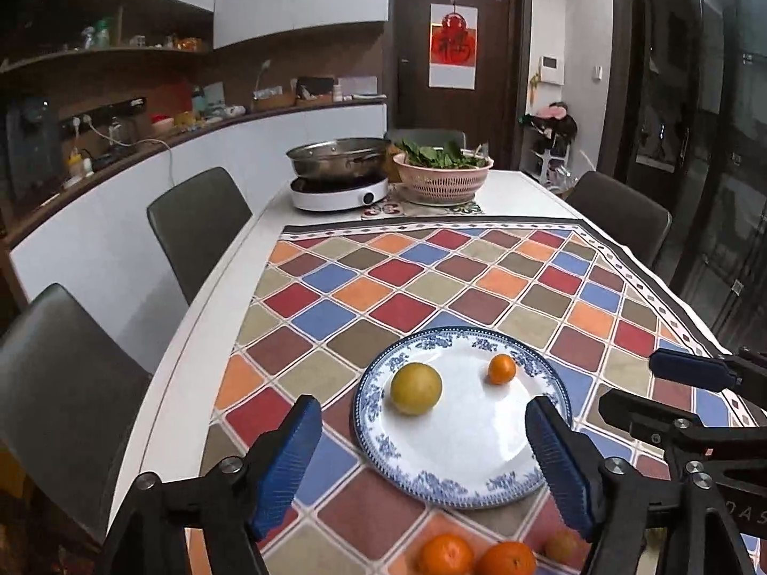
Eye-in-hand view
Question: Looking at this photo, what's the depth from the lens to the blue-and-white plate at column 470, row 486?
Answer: approximately 248mm

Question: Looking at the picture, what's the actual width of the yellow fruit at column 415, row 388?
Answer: approximately 48mm

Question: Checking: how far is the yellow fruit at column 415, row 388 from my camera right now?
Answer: approximately 292mm

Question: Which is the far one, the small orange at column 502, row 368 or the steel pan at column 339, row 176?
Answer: the steel pan

